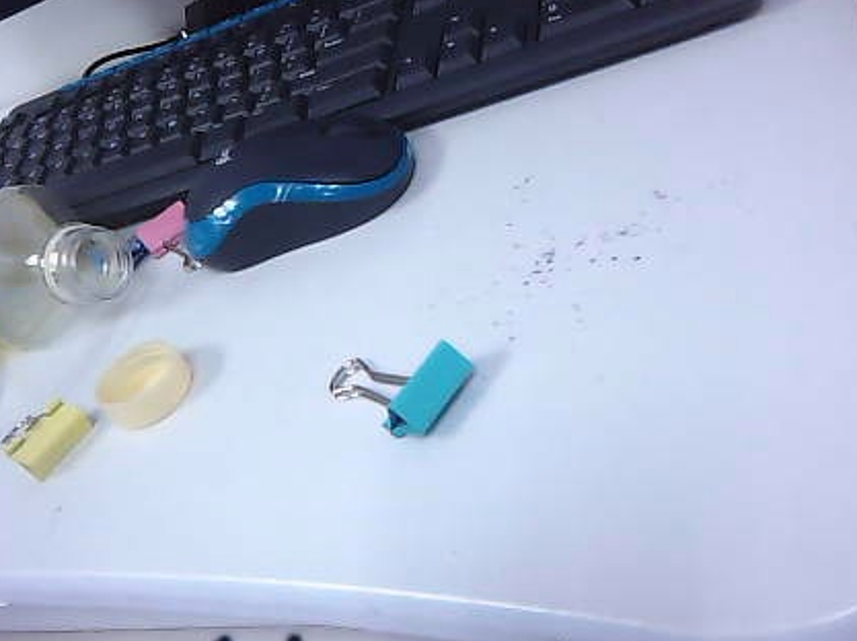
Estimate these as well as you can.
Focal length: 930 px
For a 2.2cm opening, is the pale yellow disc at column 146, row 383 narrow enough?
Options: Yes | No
No
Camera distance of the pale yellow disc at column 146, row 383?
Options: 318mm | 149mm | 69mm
318mm
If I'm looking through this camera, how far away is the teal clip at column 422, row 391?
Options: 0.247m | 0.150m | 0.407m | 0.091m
0.247m
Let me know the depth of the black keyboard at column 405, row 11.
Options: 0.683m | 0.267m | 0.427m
0.427m
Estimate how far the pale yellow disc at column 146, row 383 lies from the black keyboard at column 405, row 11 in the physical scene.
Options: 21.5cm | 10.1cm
21.5cm
